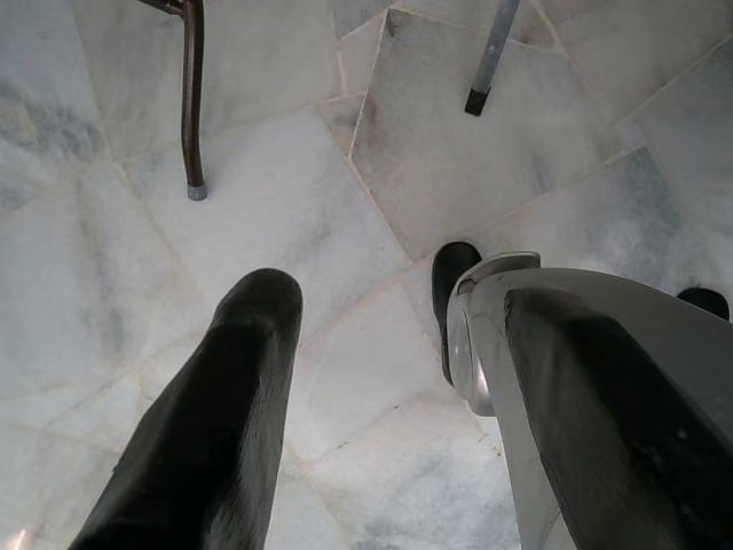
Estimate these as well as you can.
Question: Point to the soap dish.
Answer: I can't tell, because I don't see any soap dish.

